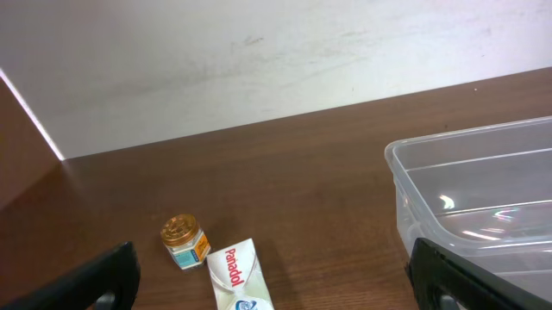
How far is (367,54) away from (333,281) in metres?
0.47

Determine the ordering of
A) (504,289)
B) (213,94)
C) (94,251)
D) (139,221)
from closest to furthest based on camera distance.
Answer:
(504,289), (94,251), (139,221), (213,94)

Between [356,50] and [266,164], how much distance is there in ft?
1.02

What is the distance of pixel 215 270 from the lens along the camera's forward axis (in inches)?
10.55

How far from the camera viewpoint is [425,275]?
0.282 ft

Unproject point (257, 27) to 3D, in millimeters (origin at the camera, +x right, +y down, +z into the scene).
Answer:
(-40, -255, 552)

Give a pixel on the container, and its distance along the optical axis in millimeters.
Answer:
[467,141], 262 millimeters

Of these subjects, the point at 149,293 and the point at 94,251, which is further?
the point at 94,251

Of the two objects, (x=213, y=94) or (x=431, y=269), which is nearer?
(x=431, y=269)

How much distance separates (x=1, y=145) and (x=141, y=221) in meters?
0.41

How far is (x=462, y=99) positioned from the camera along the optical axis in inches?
21.42

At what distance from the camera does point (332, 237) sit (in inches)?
12.40

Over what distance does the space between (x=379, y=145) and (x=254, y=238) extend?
255mm

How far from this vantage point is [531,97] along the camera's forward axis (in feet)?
1.62

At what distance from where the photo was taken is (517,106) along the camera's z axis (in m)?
0.48

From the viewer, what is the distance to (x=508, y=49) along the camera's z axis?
57.7cm

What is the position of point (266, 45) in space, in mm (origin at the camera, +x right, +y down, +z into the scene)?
(-21, -225, 569)

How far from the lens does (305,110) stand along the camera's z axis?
2.098 feet
